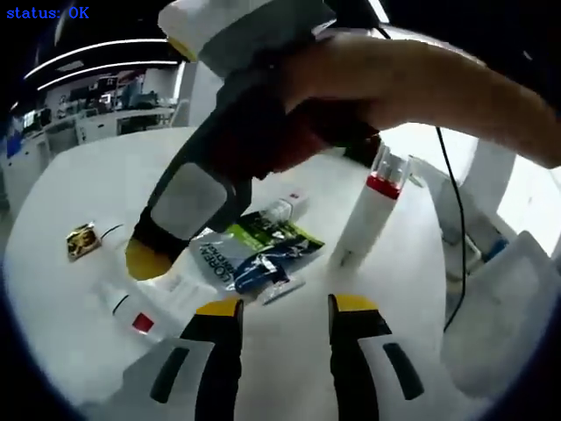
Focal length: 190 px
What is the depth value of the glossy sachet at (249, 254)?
0.213 m from the camera.
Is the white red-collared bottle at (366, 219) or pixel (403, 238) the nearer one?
I'd say the white red-collared bottle at (366, 219).
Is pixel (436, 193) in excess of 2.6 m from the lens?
no
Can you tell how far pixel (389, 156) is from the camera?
Maybe 0.150 m.
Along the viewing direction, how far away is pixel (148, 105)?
It's roughly 1.819 m from the lens.
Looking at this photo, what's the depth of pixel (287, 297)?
About 0.181 m from the camera.
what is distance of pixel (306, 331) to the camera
I'd estimate 0.150 m.
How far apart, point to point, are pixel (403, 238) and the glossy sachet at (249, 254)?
0.333 m
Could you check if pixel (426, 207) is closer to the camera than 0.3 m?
no
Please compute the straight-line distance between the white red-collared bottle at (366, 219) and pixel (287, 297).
My estimate is 0.115 m.
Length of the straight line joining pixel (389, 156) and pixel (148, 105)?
That's roughly 3.027 m.
